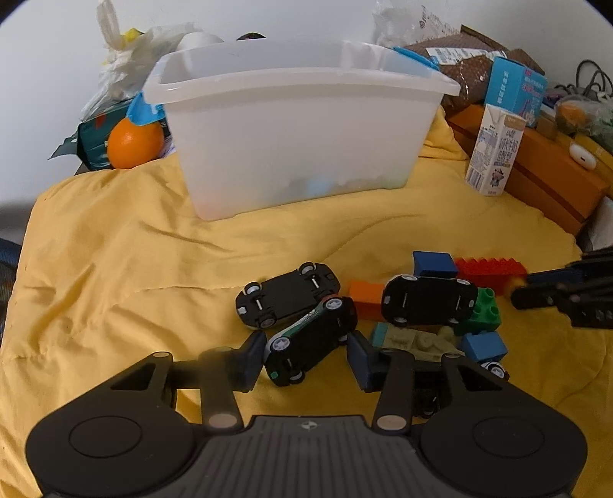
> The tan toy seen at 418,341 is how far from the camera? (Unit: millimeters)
about 153 mm
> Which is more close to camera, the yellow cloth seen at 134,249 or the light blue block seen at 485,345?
the light blue block
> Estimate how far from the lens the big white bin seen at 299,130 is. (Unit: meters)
about 0.207 m
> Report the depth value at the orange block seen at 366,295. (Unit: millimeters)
about 177 mm
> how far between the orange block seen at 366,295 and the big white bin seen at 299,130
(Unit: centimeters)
about 13.6 cm
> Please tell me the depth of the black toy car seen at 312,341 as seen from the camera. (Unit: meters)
about 0.141 m
